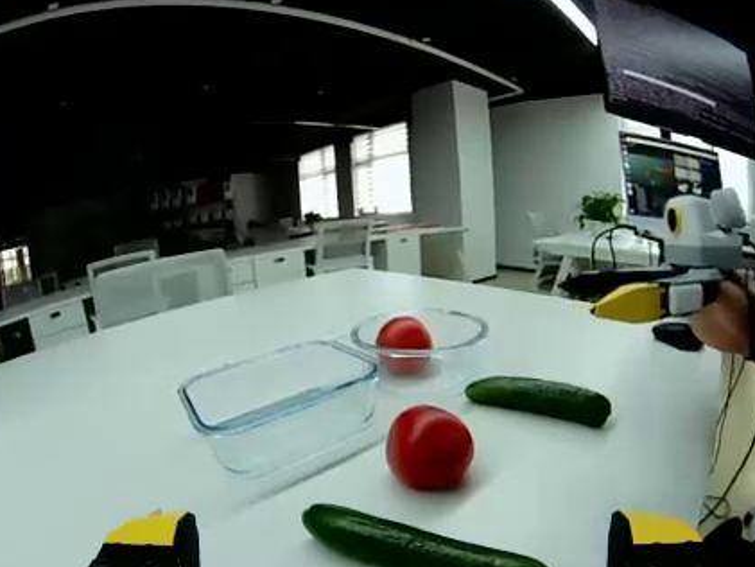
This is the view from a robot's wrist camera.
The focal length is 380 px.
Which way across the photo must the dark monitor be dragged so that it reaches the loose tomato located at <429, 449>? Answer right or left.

left

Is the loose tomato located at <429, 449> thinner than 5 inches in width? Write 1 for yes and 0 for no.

1

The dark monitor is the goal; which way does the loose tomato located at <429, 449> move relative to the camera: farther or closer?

farther

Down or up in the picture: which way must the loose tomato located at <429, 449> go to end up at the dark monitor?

up

